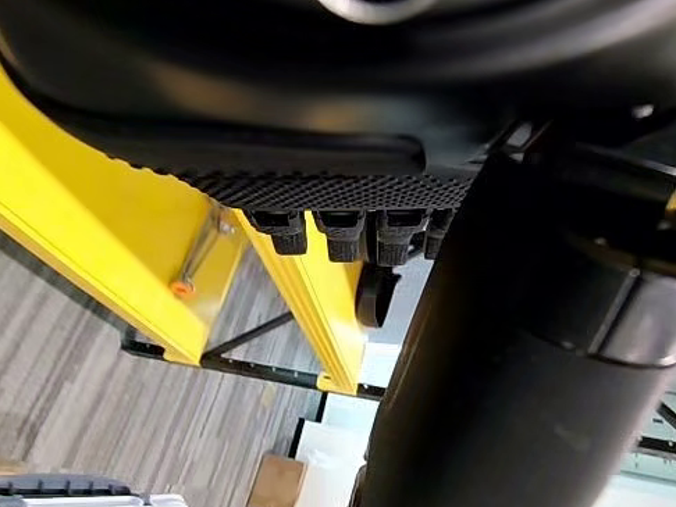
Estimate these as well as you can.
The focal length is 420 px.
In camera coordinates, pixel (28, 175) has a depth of 57.4 cm.
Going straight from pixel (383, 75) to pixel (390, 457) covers 5.5 cm.
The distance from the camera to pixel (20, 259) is 78.1 cm.
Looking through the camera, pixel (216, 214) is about 96.4 cm away.
